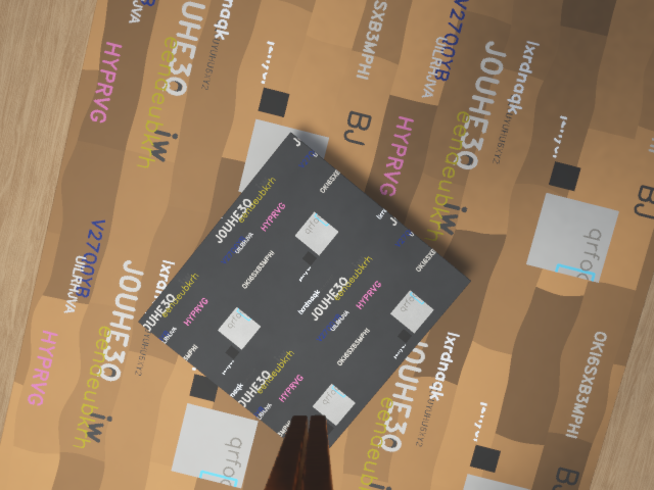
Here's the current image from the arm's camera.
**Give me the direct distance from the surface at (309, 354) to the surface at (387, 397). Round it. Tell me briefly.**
Best guess: 4 inches.

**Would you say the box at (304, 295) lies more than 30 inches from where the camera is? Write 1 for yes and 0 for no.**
0

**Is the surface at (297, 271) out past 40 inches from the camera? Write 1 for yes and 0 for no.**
0

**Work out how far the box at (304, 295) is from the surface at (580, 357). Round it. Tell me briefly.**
Roughly 11 inches in a straight line.

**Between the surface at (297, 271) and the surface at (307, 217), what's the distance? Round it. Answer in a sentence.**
The distance is about 2 inches.

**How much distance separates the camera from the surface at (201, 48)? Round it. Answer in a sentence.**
That's 16 inches.

